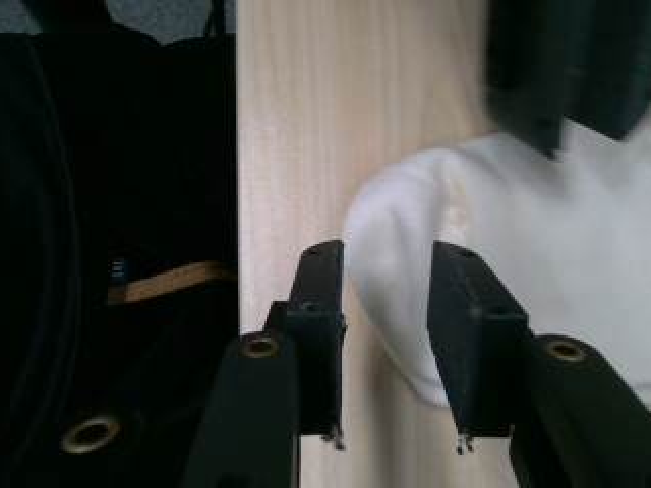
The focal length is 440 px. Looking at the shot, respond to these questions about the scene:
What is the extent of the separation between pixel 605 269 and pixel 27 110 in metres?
0.28

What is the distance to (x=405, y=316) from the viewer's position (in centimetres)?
13.1

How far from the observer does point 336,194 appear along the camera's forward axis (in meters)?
0.15

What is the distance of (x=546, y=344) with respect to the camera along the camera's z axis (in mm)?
60

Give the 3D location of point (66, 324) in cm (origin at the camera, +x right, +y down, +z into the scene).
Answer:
(-12.2, 3.8, 21.3)

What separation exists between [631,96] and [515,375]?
3.27 inches

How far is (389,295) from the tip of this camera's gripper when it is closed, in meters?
0.02

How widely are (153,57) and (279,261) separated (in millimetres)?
212

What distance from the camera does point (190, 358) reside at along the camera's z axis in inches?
9.54

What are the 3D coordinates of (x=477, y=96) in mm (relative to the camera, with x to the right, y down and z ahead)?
(54, -52, 154)

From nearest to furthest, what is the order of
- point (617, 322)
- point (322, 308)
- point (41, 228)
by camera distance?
point (322, 308) < point (617, 322) < point (41, 228)

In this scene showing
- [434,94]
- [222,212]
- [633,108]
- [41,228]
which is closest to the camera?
[633,108]

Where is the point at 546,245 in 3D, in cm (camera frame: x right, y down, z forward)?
(7.1, 0.0, 13.9)

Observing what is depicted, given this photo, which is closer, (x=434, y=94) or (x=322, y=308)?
(x=322, y=308)

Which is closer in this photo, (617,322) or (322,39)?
(617,322)

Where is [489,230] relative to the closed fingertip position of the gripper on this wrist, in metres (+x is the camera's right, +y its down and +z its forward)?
(0.040, -0.011, 0.029)

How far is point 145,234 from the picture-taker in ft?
0.83

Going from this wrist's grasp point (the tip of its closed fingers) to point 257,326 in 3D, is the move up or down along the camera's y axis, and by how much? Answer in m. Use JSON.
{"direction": "down", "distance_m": 0.020}

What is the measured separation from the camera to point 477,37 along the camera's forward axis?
0.525 ft

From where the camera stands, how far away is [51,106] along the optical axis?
0.24 meters

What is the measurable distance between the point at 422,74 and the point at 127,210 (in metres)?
0.18

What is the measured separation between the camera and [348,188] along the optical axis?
15.0 centimetres

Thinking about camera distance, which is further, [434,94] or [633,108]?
[434,94]

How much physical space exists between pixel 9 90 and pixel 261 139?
0.591ft

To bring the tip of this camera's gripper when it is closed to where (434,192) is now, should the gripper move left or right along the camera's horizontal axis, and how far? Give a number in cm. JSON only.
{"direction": "right", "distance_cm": 1.9}

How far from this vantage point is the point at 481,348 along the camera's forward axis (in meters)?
0.06

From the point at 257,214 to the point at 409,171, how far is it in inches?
2.07
